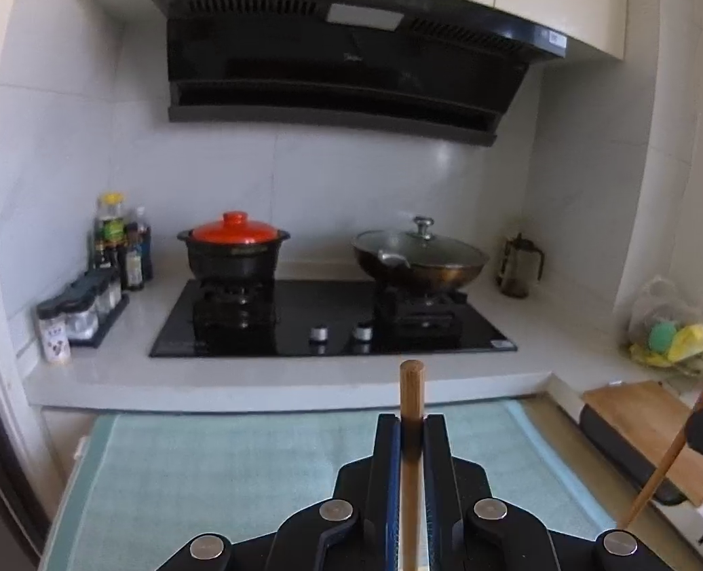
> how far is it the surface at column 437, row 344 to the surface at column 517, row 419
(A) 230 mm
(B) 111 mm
A
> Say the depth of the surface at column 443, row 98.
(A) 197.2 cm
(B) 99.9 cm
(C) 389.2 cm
B
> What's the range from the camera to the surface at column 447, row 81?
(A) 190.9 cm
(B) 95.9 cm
B
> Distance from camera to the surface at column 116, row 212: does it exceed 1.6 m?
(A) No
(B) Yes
A
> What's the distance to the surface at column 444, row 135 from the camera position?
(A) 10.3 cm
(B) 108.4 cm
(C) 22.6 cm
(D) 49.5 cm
B
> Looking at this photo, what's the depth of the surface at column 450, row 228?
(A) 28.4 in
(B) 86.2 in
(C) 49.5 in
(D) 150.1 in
C
